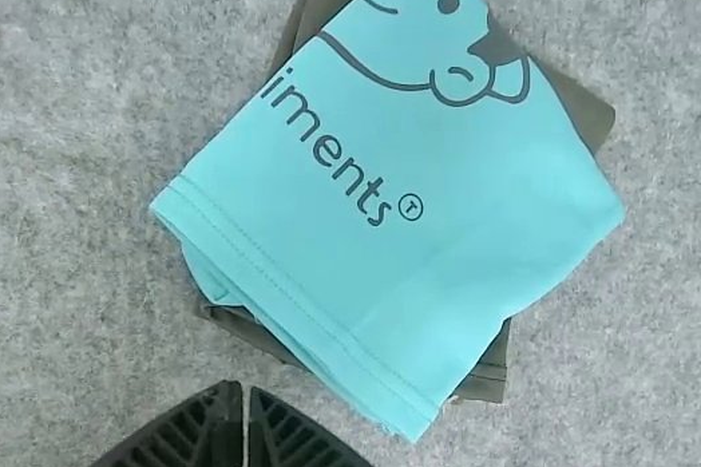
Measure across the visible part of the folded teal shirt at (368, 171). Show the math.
True size ≈ 13.8 cm
Edge pixels: (274, 77), (512, 314)
Size in pixels = √((512 − 274)² + (314 − 77)²) = 336 px
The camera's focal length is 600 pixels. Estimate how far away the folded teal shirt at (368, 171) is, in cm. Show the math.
Depth = focal length × true size ÷ size in pixels = 600 × 13.8 ÷ 336 = 24.6 cm
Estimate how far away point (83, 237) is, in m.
0.26
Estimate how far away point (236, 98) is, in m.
0.27
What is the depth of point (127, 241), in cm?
26.7
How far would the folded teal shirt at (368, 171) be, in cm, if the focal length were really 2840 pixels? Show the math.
Depth = focal length × true size ÷ size in pixels = 2840 × 13.8 ÷ 336 = 116.6 cm
